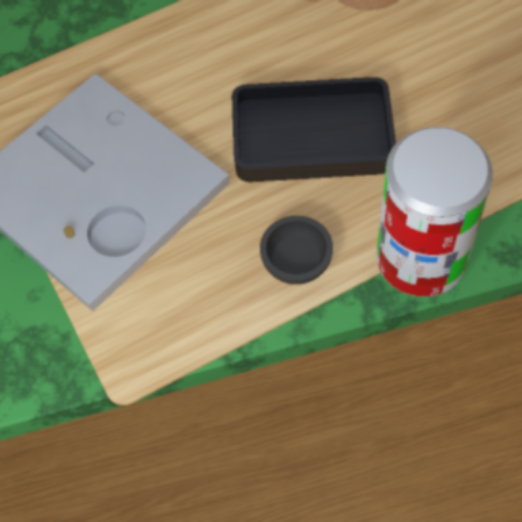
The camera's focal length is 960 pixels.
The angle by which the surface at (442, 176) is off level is 0 degrees.
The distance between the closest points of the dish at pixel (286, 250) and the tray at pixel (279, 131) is 0.04 m.
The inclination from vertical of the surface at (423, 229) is 0 degrees.
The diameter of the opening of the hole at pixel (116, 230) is 0.04 m.
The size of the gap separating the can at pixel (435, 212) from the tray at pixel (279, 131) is 0.04 m.
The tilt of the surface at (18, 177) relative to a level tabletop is 0 degrees.
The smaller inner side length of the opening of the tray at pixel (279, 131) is 0.07 m.
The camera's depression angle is 62 degrees.
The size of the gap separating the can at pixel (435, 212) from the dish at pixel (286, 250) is 0.03 m.
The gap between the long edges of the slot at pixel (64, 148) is 0.01 m.
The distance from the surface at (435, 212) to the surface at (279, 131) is 0.21 m.
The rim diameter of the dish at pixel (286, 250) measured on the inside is 0.04 m.
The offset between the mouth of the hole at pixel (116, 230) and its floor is 0.01 m.
